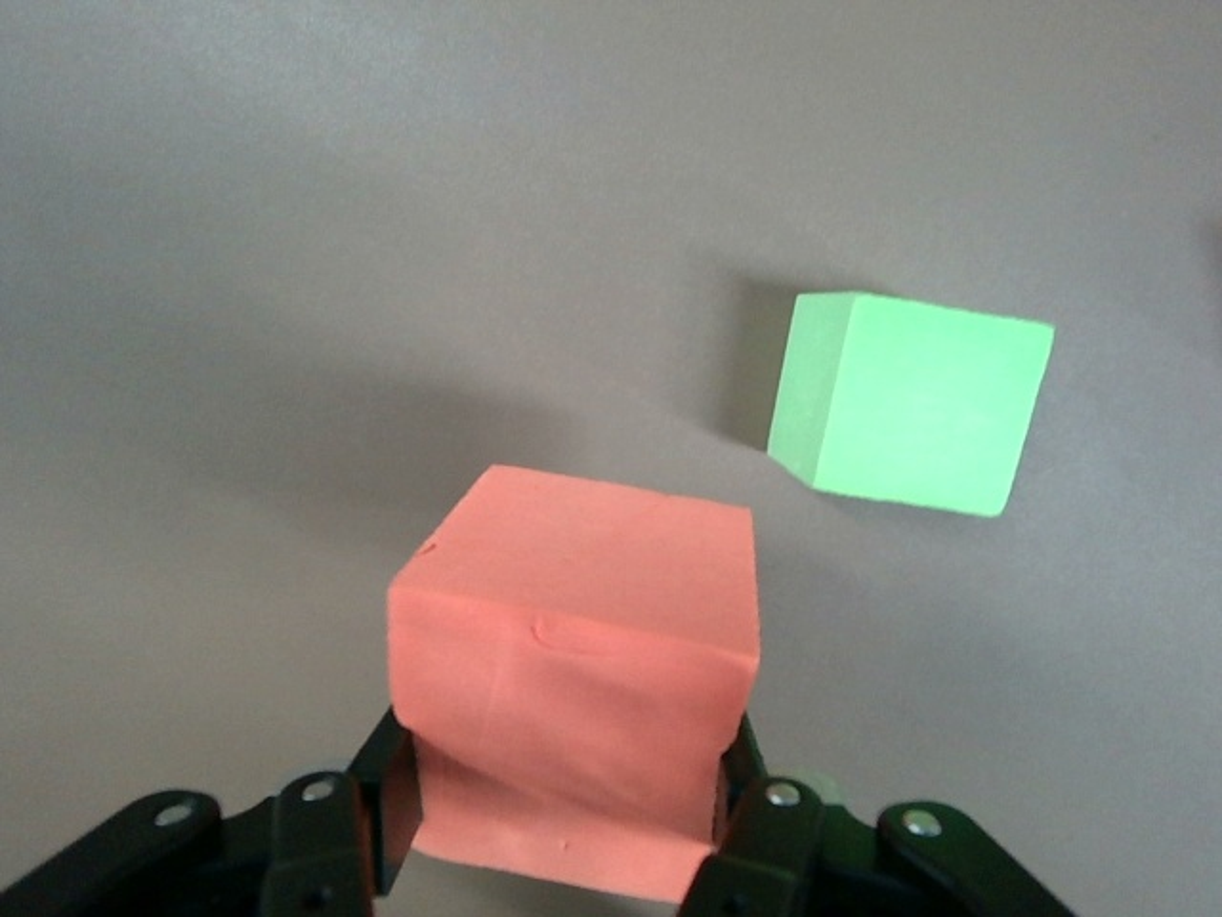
Wiping the photo from its right edge toward its left edge, which gets reached sooner, the orange block @ (x=575, y=669) or the green block @ (x=915, y=400)? the green block
If the image is turned a quarter turn clockwise, does the green block @ (x=915, y=400) end up lower or higher than the orange block @ (x=575, y=669)? lower
If an ultrasonic sensor beside the lens pinged both, which echo would return first: the green block @ (x=915, y=400) or the orange block @ (x=575, y=669)? the orange block
Under the convention that brightness falls off with distance from the lens in a depth image, which object shows up more dimly, the orange block @ (x=575, y=669) or the green block @ (x=915, y=400)? the green block
